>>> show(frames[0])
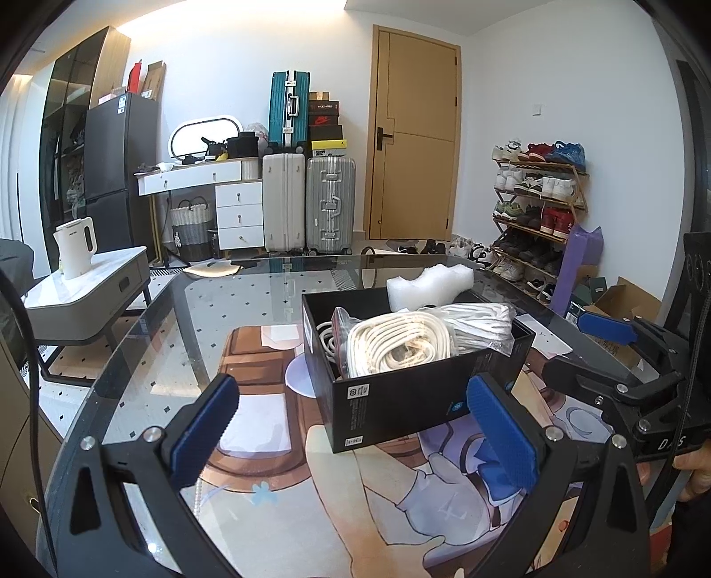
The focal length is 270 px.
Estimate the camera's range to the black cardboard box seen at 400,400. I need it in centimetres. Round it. Around 17 centimeters.
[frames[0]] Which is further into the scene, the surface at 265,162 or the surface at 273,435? My answer is the surface at 265,162.
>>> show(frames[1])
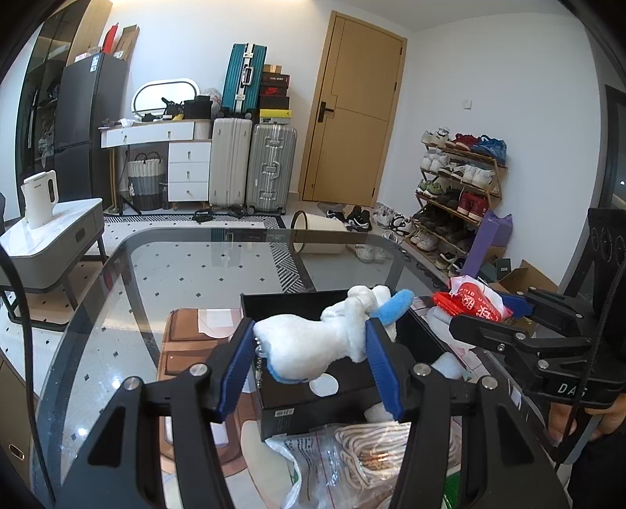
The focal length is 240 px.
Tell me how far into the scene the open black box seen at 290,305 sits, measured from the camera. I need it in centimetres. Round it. The camera is 24 centimeters from the open black box seen at 290,305.
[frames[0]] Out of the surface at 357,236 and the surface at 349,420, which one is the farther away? It would be the surface at 357,236.
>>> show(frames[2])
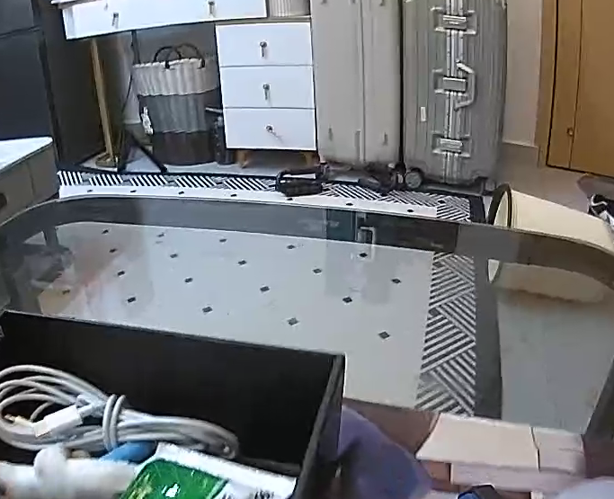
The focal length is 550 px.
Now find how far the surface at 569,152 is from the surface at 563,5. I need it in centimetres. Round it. Around 63 centimeters.
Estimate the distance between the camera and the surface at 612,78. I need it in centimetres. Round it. It's roughly 199 centimeters from the lens.
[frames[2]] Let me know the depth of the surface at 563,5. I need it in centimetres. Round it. 192 centimeters from the camera.
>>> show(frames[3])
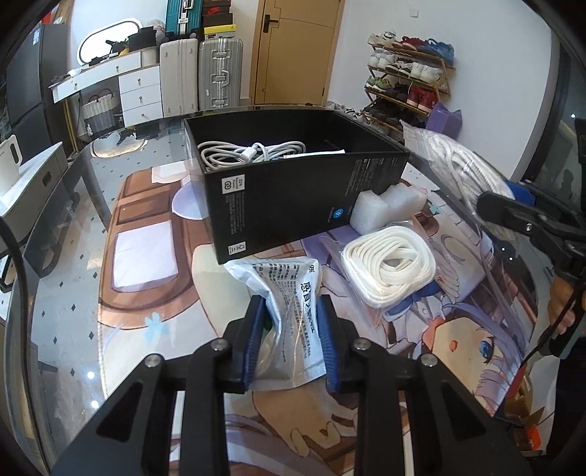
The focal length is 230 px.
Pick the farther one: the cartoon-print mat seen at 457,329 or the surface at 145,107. The surface at 145,107 is further.
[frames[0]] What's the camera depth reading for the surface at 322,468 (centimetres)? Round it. About 16 centimeters from the camera.
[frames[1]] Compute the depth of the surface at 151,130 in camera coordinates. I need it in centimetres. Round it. Roughly 130 centimeters from the viewpoint.
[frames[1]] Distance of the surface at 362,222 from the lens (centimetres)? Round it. Approximately 190 centimeters.
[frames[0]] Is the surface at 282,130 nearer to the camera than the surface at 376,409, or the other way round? It looks like the surface at 376,409 is nearer.
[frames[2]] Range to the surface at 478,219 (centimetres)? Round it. About 168 centimeters.
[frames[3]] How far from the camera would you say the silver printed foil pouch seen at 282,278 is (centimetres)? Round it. That's 13 centimeters.
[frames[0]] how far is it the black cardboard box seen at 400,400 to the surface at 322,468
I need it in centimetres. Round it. I'd say 7 centimeters.
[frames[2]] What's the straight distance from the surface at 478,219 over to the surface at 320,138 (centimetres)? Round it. Estimated: 63 centimeters.
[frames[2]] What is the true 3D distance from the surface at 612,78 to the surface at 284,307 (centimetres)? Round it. That's roughly 219 centimeters.
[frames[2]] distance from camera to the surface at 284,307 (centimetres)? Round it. That's 43 centimeters.
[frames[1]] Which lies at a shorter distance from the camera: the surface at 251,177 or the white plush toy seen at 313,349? Should be the white plush toy seen at 313,349.
